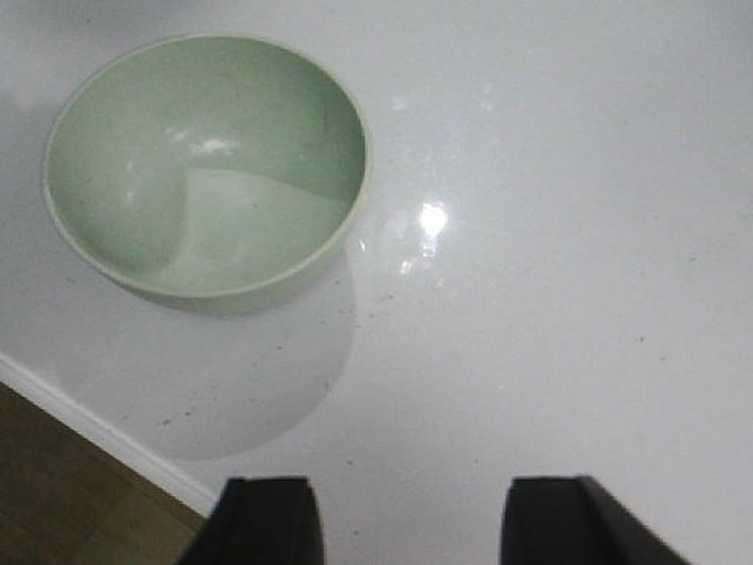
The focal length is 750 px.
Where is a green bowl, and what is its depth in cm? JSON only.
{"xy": [208, 167], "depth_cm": 36.4}
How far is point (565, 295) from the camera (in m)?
0.356
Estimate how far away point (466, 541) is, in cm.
30.8
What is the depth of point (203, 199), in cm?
35.7
